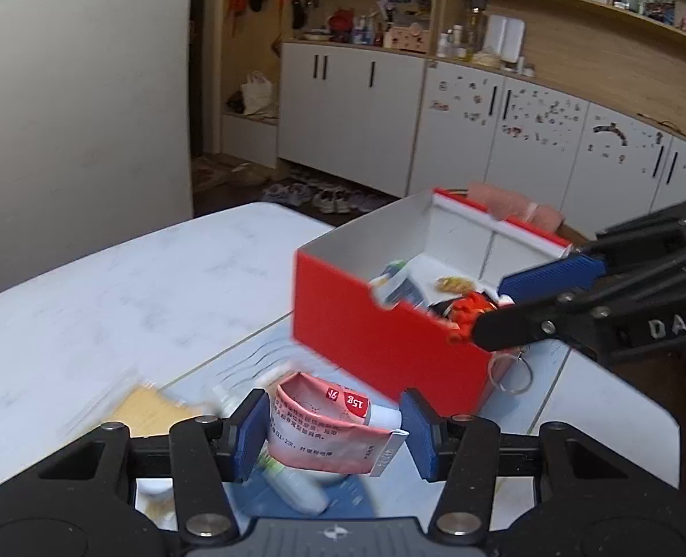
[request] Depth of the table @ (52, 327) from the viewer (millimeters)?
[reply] About 414 mm
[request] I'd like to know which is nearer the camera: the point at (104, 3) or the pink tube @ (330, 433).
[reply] The pink tube @ (330, 433)
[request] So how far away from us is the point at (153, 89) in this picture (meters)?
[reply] About 1.140 m
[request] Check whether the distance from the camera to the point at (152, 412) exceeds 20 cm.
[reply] Yep
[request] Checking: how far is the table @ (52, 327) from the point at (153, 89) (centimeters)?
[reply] About 100.0 cm
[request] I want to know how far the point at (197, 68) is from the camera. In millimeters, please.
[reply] About 2773 mm
